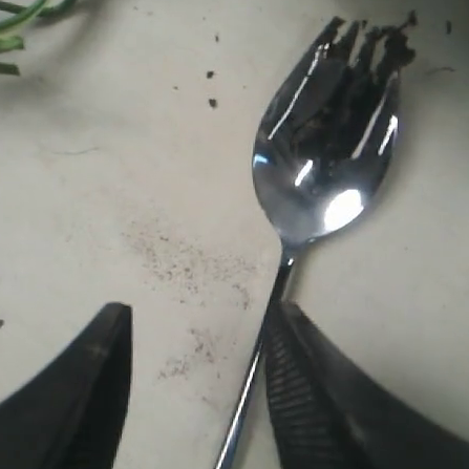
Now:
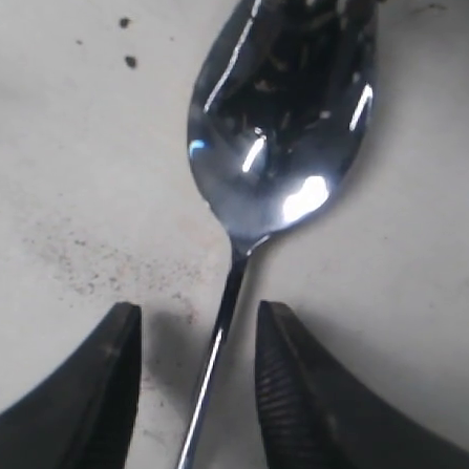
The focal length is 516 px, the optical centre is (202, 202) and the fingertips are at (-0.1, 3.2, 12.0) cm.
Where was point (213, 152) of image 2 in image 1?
[275, 169]
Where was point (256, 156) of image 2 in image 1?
[306, 175]
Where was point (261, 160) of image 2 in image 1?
[309, 178]
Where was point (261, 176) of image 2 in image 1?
[309, 191]
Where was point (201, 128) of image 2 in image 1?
[267, 150]
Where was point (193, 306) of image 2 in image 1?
[248, 295]
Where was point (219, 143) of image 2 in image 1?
[280, 162]
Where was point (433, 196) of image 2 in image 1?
[446, 215]
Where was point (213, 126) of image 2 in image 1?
[276, 149]
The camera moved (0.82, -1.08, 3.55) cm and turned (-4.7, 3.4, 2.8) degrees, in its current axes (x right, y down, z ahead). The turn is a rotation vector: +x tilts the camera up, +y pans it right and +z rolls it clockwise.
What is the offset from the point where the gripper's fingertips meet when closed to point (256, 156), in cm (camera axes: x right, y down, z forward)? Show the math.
Match in image 1: (306, 175)
Lens distortion: small
Corrected for the turn = (306, 175) rotated by (4.7, -3.4, -2.8) degrees = (273, 128)
Disparity in y = 128 - 156 = -28 px
Pixels from centre = 128 - 202 = -74 px
Depth = (focal length * move down - pixels from centre * move ahead) / disparity = (516 * (-1.08) - (-74) * 3.55) / (-28) = (-557.28 - (-262.7)) / (-28) = -294.58 / (-28) = 10.5 cm
Right of the camera = (x - centre x) * depth / focal length = (256 - 202) * 10.5 / 516 = 1.1 cm
Down from the camera = (y - centre y) * depth / focal length = (156 - 202) * 10.5 / 516 = -0.9 cm
Offset = (right, down, depth) - fingertips = (1.1, -0.9, 10.5) - (-0.1, 3.2, 12.0) = (1.2, -4.1, -1.5) cm
If I closed now, would that point be between the fingertips? no
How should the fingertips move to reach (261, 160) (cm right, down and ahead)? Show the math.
Match in image 1: (309, 178)
Lens distortion: small
Corrected for the turn = (309, 178) rotated by (4.7, -3.4, -2.8) degrees = (276, 131)
Disparity in y = 131 - 160 = -29 px
Pixels from centre = 131 - 202 = -71 px
Depth = (focal length * move down - pixels from centre * move ahead) / disparity = (516 * (-1.08) - (-71) * 3.55) / (-29) = (-557.28 - (-252.05)) / (-29) = -305.23 / (-29) = 10.5 cm
Right of the camera = (x - centre x) * depth / focal length = (261 - 202) * 10.5 / 516 = 1.2 cm
Down from the camera = (y - centre y) * depth / focal length = (160 - 202) * 10.5 / 516 = -0.9 cm
Offset = (right, down, depth) - fingertips = (1.2, -0.9, 10.5) - (-0.1, 3.2, 12.0) = (1.3, -4.1, -1.5) cm
If I closed now, would that point be between the fingertips? no
